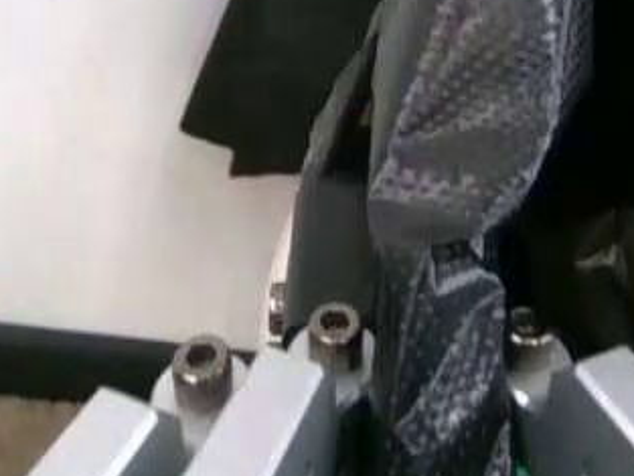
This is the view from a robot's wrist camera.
As far as I can tell, the surface at column 325, row 59 is 0.289 m from the camera.
Ranking the surface at column 211, row 464 and the surface at column 59, row 106 by depth, the farther comes out as the surface at column 59, row 106.
Looking at the surface at column 67, row 345 and the surface at column 106, row 130, what sits nearer the lens is the surface at column 106, row 130.
Taking depth into account, the surface at column 185, row 298 and the surface at column 108, row 304 are 0.050 m apart.
The surface at column 185, row 298 has a depth from the camera of 0.452 m.
Straight-line distance, the surface at column 106, row 130 to the surface at column 325, row 59: 0.137 m.
The direct distance between the surface at column 67, row 345 and the surface at column 211, row 464 works out to 0.405 m.
